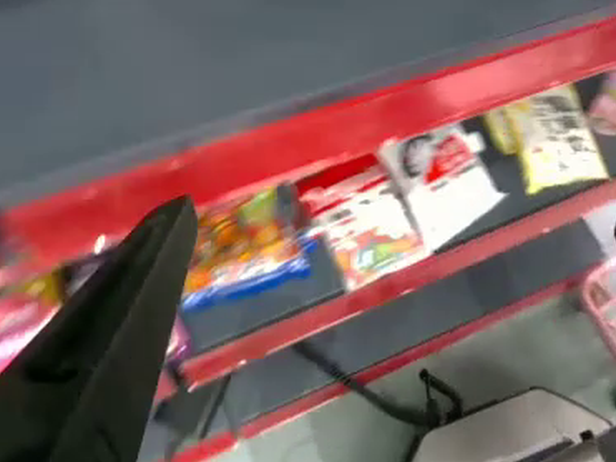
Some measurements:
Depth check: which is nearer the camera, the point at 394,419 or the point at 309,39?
the point at 309,39

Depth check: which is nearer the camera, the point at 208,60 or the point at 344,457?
the point at 208,60

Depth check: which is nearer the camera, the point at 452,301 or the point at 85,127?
the point at 85,127

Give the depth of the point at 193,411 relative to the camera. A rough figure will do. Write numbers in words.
one hundred centimetres

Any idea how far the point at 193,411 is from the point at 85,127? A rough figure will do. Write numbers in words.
seventy-eight centimetres

